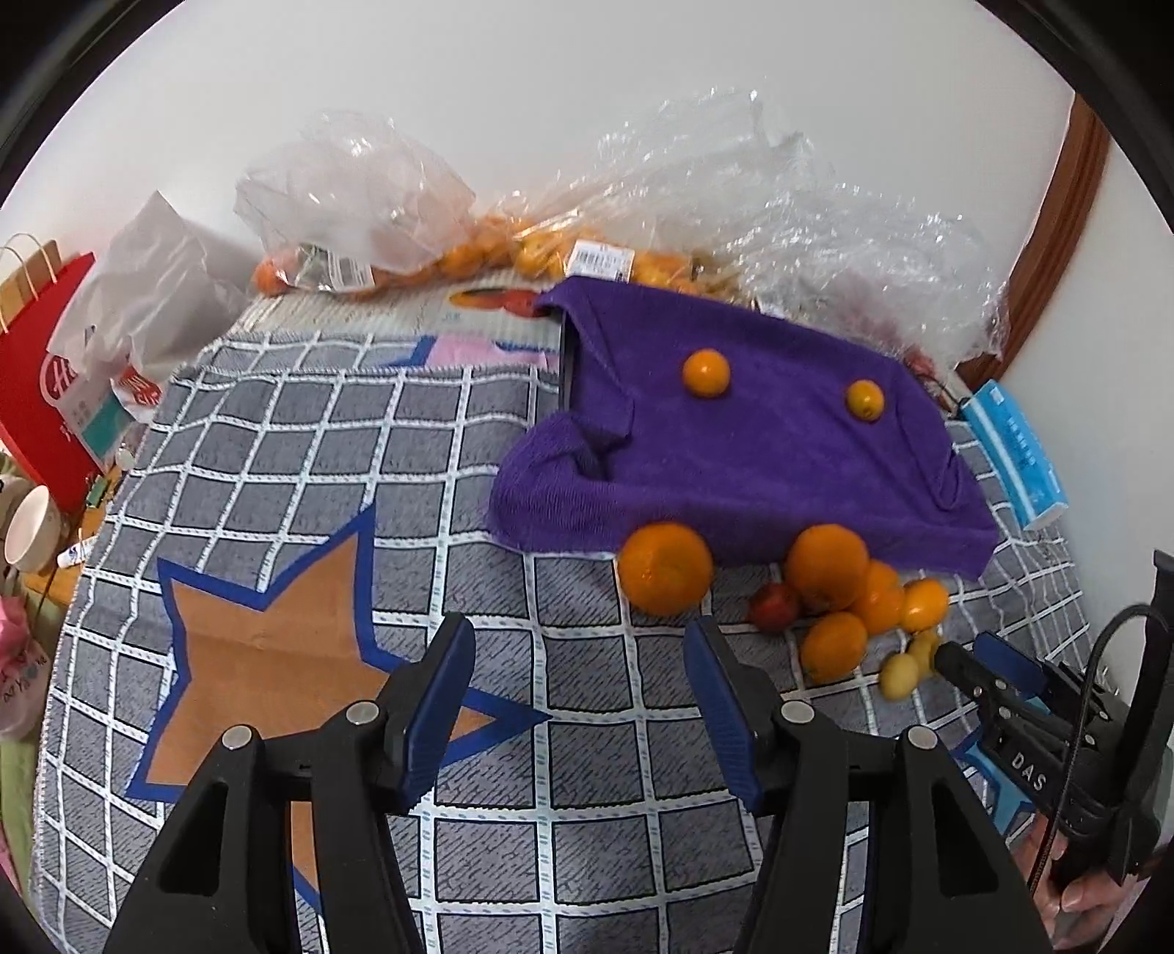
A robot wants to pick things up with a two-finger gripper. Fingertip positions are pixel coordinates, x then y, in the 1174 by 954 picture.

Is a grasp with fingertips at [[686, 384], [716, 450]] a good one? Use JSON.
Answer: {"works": false, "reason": "finger_hits_object"}

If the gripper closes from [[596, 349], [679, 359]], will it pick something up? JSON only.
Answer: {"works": false, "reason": "misses"}

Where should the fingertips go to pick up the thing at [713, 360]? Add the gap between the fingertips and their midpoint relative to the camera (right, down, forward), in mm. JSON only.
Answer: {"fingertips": [[658, 378], [739, 390]], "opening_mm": 60, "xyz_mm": [81, -84, 287]}

